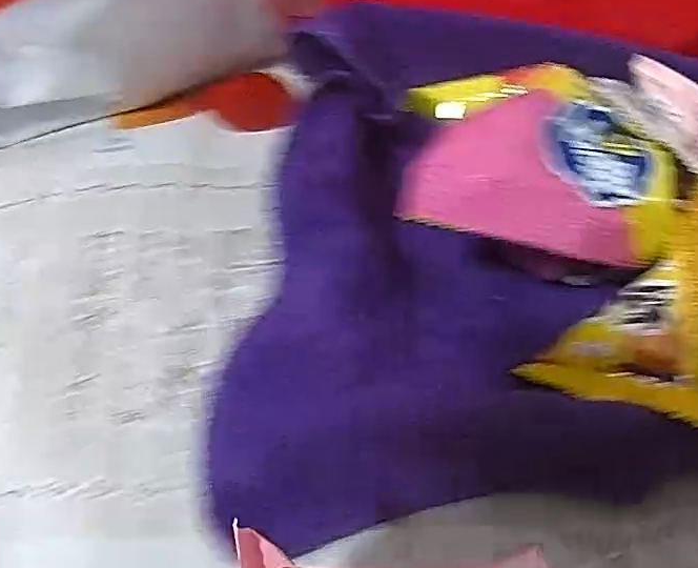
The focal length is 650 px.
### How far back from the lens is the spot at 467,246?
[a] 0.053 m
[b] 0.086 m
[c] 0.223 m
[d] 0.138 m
c

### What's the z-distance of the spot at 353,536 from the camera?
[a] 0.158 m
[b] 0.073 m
a

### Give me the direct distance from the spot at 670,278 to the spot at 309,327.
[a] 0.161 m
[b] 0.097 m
b

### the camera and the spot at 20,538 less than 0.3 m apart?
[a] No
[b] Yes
b

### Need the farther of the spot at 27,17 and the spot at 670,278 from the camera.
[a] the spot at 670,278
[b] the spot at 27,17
b

